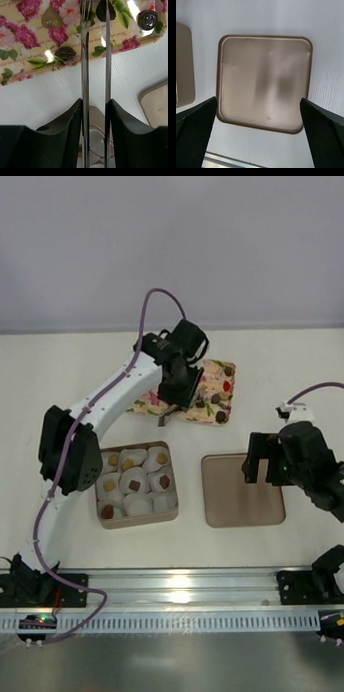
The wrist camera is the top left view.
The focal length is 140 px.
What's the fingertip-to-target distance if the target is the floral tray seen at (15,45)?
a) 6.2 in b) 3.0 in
a
